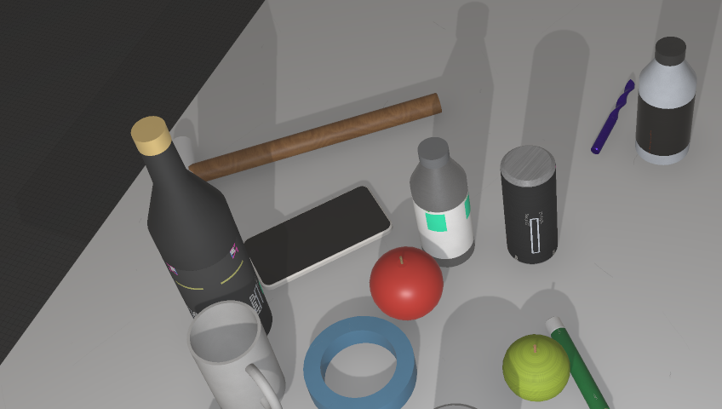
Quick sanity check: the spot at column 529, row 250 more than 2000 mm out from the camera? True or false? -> False.
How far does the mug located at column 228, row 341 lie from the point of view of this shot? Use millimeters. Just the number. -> 1040
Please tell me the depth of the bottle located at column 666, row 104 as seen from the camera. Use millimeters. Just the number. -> 1082
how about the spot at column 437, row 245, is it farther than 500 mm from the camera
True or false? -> True.
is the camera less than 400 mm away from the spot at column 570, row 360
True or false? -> False.
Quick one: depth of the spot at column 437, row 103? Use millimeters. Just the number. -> 1238
